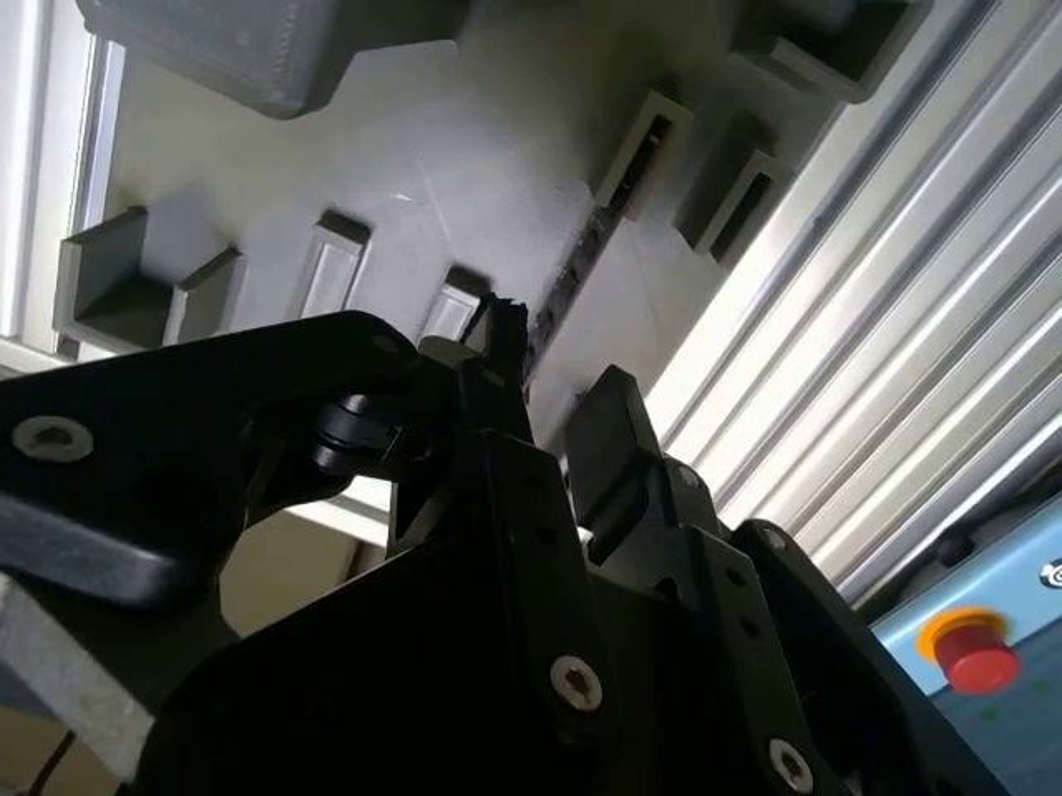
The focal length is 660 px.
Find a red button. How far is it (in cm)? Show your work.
Pixel: (979, 664)
Endpoints: (948, 676), (1005, 642)
Span in pixels = sqrt((1005 - 948)**2 + (676 - 642)**2) = 66 px
Actual span ~ 2.7 cm
Depth = focal length * actual span / span in pixels = 660 * 2.7 / 66 = 27.0 cm
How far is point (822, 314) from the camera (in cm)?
25.0
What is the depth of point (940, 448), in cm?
27.9
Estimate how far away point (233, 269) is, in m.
0.235
